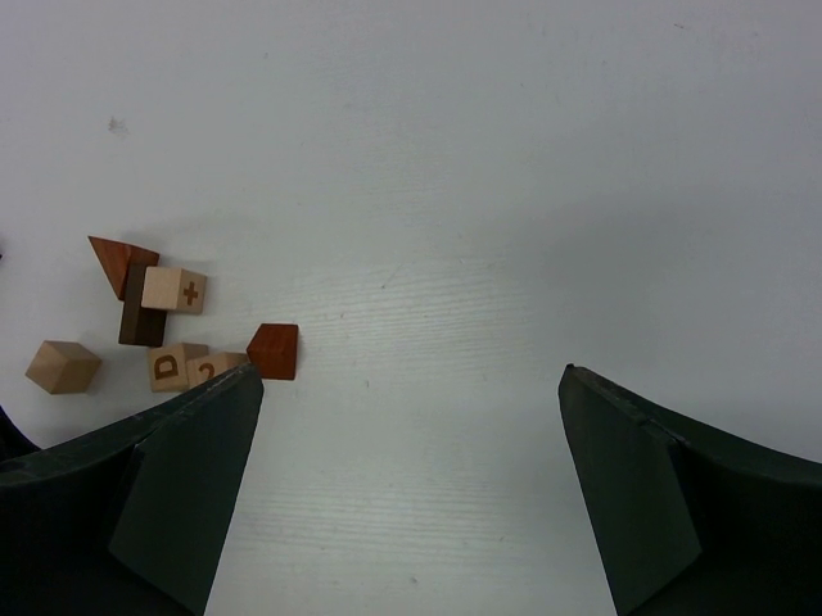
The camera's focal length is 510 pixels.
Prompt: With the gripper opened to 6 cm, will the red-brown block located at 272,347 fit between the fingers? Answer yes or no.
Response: yes

